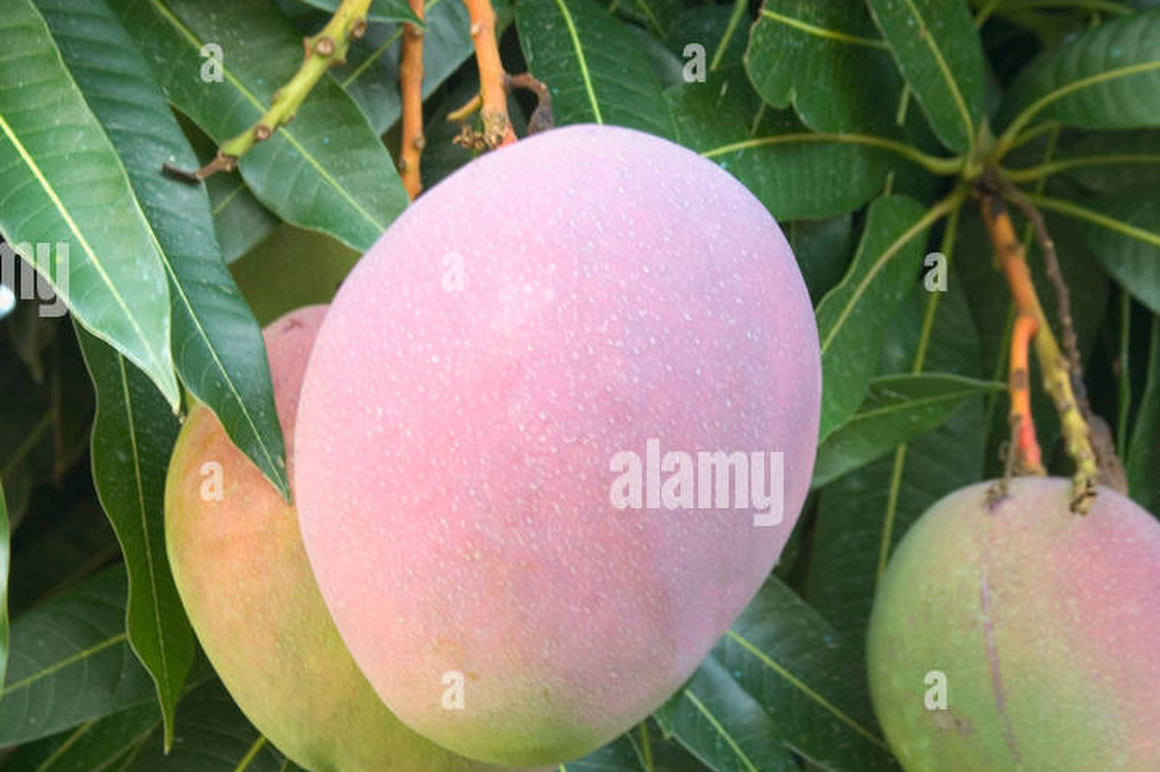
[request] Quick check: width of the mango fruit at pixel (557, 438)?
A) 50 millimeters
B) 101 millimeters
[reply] B
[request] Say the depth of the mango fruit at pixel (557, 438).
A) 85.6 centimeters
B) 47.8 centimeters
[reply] B
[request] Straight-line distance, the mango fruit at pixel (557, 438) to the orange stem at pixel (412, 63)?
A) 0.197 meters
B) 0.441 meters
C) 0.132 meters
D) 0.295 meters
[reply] C
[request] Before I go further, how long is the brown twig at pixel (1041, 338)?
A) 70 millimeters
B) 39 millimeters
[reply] A
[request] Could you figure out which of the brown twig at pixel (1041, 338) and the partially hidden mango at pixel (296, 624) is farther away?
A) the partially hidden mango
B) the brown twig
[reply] B
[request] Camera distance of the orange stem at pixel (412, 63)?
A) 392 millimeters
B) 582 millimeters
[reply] B
